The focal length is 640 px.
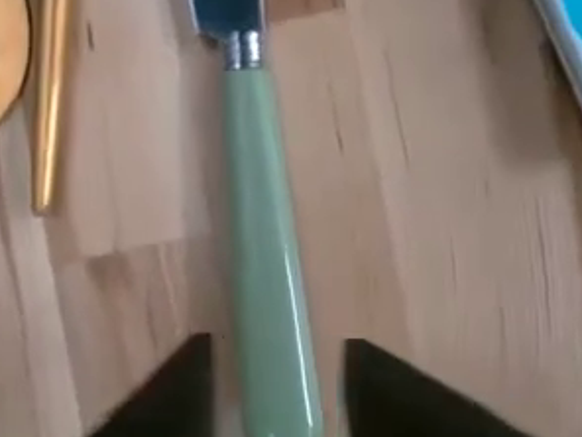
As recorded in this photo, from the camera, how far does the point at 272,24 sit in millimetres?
164

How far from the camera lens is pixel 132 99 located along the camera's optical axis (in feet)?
0.54

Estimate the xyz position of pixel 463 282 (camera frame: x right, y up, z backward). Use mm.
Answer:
(42, -16, -160)

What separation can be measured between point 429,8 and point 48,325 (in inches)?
4.96

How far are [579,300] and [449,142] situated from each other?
0.05 metres

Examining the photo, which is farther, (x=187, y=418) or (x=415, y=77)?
(x=415, y=77)

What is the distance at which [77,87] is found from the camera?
6.45 inches

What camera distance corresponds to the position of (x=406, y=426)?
0.252ft

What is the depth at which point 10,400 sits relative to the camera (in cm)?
16.0

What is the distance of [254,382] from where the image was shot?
156 millimetres

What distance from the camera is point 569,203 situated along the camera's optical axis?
0.526 ft

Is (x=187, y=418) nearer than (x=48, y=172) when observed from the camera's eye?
Yes

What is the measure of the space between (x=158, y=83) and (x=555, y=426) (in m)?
0.13

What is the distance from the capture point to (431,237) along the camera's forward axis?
16.1 cm

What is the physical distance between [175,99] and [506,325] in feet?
0.33

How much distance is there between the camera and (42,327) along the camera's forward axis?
16.1 centimetres

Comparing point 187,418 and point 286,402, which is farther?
point 286,402

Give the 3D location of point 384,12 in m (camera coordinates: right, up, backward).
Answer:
(0.023, 0.051, -0.163)

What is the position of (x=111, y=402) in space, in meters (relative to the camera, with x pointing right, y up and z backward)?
(-0.047, -0.048, -0.160)

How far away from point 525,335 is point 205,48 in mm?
107

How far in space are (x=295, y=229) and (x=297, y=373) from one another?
3.6 centimetres
